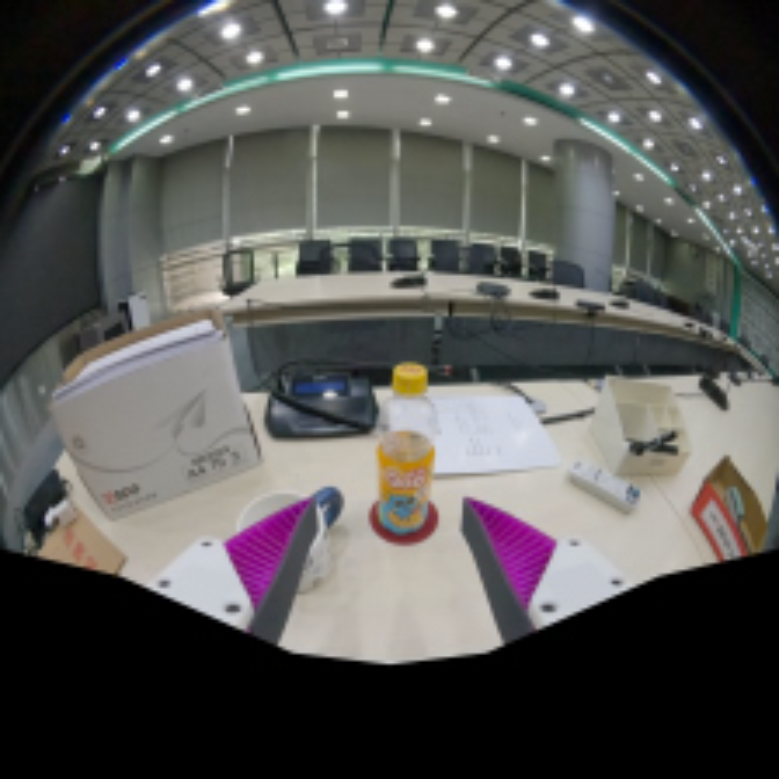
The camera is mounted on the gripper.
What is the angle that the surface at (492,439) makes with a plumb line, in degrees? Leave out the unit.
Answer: 87
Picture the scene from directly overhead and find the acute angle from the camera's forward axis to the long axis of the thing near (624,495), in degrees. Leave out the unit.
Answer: 41
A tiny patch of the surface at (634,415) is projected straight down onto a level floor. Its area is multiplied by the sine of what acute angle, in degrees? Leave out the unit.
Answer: 5
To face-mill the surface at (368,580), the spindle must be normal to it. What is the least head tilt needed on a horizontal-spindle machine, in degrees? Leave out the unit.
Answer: 90
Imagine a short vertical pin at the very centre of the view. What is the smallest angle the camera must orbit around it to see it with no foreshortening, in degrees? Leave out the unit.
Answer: 29
